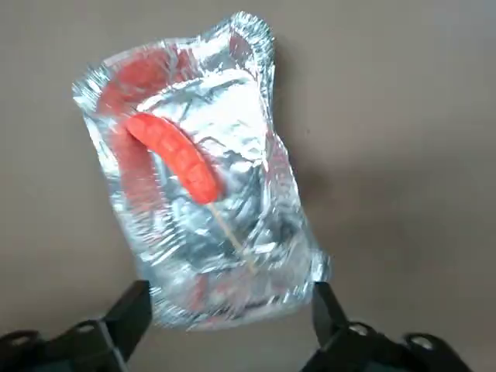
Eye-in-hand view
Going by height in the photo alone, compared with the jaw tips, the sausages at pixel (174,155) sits higher.
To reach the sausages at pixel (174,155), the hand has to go left.
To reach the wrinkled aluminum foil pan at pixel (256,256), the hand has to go right.
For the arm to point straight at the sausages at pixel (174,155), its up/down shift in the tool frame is 6.7 cm up.
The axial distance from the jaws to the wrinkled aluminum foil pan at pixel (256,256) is 11.5 cm.
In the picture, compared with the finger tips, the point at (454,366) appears lower.
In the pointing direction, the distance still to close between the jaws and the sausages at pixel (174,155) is 10.9 cm.
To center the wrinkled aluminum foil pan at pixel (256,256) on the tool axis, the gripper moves 1.2 cm right and 2.4 cm down.
